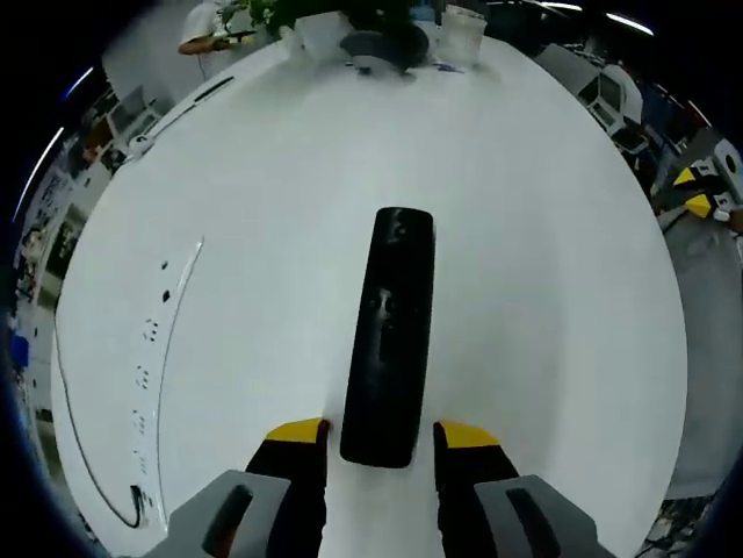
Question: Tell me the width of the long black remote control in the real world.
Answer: ~4.1 centimeters

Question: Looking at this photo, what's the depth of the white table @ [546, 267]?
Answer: ~16.5 centimeters

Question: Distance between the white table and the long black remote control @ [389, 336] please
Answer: ~13.7 centimeters

